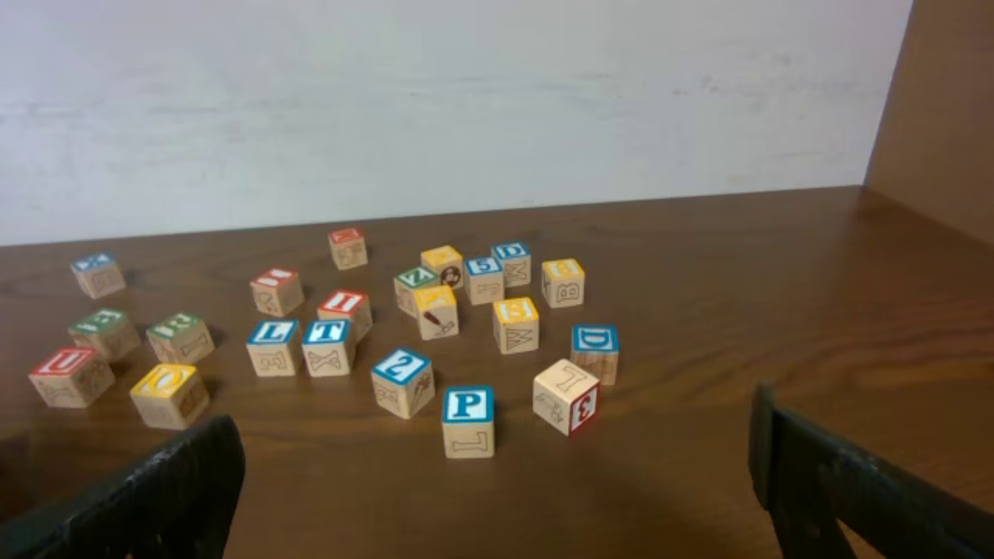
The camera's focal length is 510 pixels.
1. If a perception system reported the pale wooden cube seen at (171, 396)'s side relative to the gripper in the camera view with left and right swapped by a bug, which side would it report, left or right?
Right.
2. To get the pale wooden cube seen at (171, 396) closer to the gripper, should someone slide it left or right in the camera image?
Right.
